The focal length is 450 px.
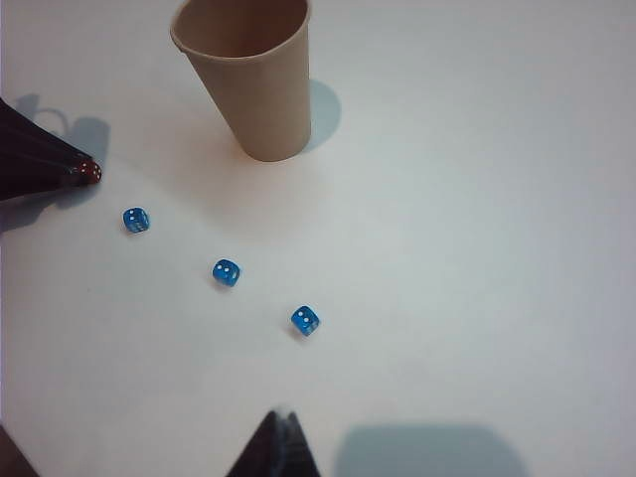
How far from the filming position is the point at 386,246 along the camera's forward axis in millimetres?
270

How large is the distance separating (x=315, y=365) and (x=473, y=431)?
0.273ft

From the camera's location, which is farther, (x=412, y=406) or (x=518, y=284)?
(x=518, y=284)

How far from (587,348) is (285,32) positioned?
0.788 feet

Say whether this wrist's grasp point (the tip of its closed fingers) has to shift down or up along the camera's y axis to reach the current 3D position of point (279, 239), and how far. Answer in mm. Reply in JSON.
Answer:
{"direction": "up", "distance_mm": 35}

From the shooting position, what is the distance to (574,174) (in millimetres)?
281

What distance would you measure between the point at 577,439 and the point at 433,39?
28.8 cm

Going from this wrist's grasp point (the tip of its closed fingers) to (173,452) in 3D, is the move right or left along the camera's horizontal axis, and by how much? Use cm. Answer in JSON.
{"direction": "left", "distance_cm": 6.6}

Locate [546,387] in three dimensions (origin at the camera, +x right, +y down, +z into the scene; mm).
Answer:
(109, 74, 223)

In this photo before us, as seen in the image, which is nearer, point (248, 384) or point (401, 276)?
point (248, 384)

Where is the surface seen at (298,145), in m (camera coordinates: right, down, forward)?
(-0.017, -0.062, 0.307)

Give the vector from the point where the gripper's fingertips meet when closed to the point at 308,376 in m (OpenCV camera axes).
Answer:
(0.001, 0.036, 0.142)

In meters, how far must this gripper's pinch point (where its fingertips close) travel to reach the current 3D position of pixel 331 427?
0.141

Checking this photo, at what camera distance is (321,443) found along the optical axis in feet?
0.726

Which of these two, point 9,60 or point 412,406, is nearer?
point 412,406

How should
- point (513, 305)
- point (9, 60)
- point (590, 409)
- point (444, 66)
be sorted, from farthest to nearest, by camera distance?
point (9, 60) → point (444, 66) → point (513, 305) → point (590, 409)

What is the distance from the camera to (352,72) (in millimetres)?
346

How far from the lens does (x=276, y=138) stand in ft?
0.952

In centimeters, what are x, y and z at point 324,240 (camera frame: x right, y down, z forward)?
(0.0, 0.2, 27.6)

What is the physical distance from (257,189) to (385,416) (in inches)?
6.35

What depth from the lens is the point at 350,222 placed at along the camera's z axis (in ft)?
0.923

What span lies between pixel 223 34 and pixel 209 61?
0.193 ft

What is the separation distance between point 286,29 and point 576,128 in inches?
7.75

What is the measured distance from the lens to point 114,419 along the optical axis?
23.7 centimetres

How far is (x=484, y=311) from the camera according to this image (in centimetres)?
24.5

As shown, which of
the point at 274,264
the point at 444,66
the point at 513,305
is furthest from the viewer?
the point at 444,66

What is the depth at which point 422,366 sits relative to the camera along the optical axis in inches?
9.22
